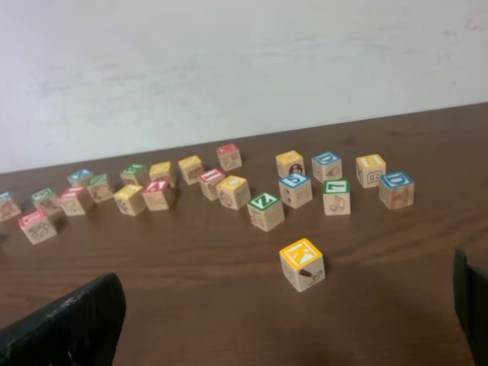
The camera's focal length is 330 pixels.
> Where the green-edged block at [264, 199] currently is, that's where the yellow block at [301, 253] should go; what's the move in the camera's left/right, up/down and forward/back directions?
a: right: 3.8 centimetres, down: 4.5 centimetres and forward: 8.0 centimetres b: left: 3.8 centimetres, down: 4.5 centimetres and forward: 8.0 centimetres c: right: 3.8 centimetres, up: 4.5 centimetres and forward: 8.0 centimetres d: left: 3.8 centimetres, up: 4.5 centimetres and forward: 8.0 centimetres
d
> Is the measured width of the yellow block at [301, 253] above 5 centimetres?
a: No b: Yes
a
